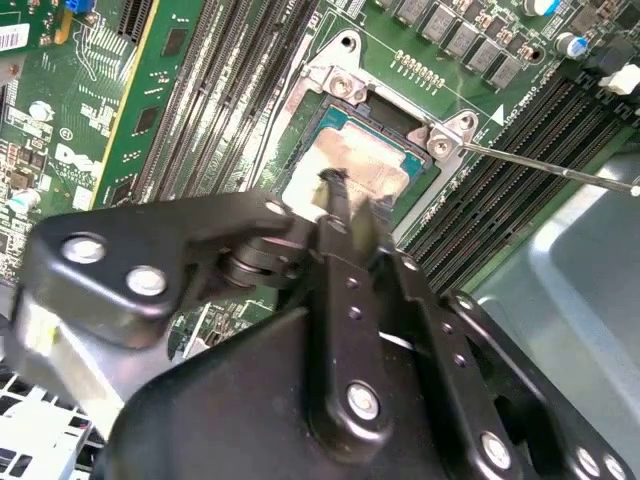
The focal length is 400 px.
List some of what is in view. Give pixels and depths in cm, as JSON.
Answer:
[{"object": "cpu", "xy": [363, 158], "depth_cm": 15.7}]

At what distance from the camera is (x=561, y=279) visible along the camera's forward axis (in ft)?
0.542

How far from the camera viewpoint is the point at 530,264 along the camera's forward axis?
7.17 inches

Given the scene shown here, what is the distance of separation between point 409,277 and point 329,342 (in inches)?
2.12

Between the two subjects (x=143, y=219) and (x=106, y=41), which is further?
(x=106, y=41)

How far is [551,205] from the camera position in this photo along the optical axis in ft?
0.580

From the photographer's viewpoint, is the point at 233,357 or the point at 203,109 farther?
the point at 203,109

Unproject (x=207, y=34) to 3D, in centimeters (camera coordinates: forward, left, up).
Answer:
(13.9, 3.9, 7.2)

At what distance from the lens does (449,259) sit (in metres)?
0.191

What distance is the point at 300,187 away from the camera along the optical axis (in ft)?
0.542

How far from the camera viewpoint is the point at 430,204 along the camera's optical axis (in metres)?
0.177

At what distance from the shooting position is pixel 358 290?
0.090 metres

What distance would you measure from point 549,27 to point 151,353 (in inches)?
6.35

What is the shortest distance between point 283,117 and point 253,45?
1.09 inches

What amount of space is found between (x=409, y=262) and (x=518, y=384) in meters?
0.046

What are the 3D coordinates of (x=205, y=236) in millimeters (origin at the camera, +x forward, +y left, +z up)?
(87, 25, 0)

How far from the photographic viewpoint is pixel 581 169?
0.539 feet

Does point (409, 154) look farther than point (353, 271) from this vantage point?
Yes
